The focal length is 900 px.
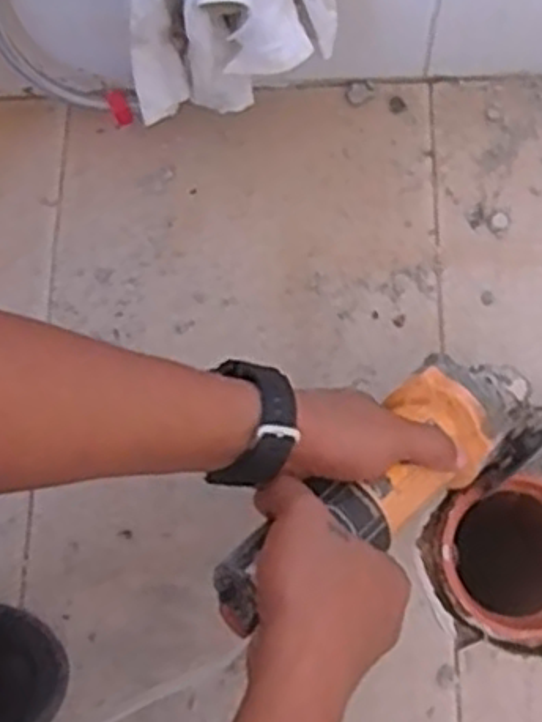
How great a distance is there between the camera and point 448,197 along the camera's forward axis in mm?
715

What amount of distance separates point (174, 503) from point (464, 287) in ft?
0.895

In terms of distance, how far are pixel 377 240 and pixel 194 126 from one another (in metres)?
0.180

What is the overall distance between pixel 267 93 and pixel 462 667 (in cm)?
46.4

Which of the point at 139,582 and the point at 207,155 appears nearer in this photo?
the point at 139,582

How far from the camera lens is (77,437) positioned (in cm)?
43.4

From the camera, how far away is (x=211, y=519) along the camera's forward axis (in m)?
0.666

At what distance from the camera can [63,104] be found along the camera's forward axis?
2.444 feet

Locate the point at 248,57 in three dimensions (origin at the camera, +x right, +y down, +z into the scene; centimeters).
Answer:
(-1.5, -19.5, 56.1)

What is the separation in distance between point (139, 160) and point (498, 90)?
30.5 centimetres

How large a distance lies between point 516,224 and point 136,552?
0.382 meters

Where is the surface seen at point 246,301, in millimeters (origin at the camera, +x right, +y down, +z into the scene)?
(-19, -48, 703)

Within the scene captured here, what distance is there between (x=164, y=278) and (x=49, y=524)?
0.663 feet

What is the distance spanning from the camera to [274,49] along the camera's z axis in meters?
0.553

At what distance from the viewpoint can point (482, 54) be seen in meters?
0.711

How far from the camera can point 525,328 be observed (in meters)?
0.687

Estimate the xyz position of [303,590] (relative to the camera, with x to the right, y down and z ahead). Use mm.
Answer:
(16, 107, 442)

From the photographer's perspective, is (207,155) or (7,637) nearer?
(7,637)

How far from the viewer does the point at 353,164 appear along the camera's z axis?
2.380 ft

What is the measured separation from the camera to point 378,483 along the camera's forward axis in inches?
20.98
